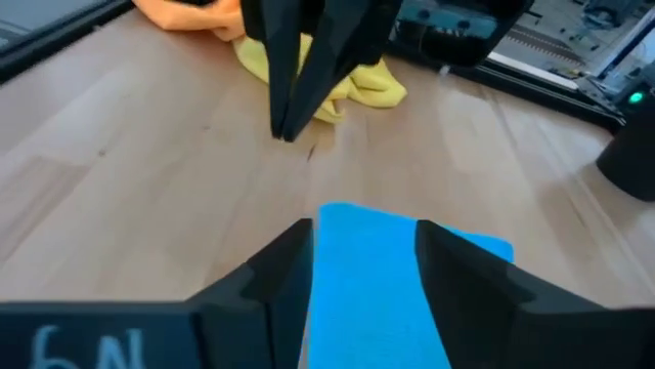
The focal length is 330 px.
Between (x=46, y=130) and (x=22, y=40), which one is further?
(x=22, y=40)

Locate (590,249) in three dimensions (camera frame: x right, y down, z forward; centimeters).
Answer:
(25.2, 6.4, 31.3)

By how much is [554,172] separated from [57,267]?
0.476 meters

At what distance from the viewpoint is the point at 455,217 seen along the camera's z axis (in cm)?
28.6

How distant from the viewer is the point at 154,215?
0.202 m

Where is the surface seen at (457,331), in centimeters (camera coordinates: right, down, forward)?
(2.9, 3.3, 7.4)

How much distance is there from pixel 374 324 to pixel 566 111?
1.770ft

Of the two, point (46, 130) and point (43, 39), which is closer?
point (46, 130)

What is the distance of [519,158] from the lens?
396mm

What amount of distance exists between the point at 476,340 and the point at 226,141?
23.7 centimetres

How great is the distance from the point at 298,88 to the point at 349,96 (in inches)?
9.68

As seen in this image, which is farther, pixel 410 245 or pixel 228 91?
pixel 228 91

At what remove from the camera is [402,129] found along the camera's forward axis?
0.362 meters

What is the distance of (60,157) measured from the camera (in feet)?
0.688

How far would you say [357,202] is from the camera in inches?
10.34

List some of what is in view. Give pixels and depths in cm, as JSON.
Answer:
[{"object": "blue cloth", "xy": [365, 282], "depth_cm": 20.9}]

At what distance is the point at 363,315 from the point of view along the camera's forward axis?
19.3 centimetres

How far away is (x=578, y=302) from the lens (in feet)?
0.186
